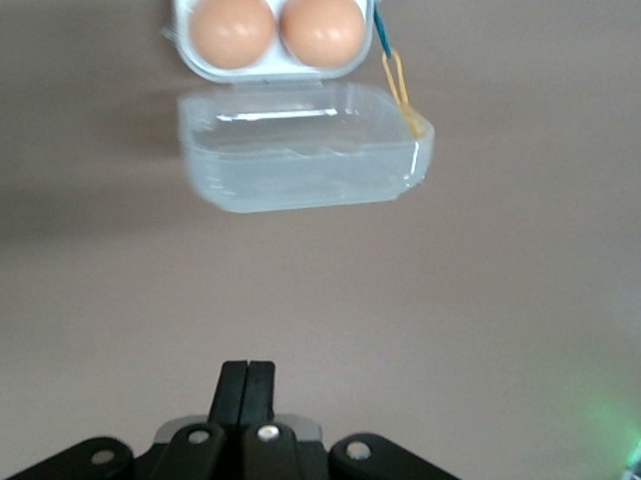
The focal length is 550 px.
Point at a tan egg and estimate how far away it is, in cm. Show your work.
Pixel: (324, 27)
Edge pixels: (281, 25), (363, 25)
Apparent span = 363 - 281 = 82 px
Real span ≈ 4.0 cm
Distance from the camera = focal length · real span / apparent span = 550 · 4.0 / 82 = 26.8 cm
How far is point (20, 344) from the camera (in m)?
0.377
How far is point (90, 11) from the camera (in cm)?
29.1
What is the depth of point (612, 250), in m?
0.446
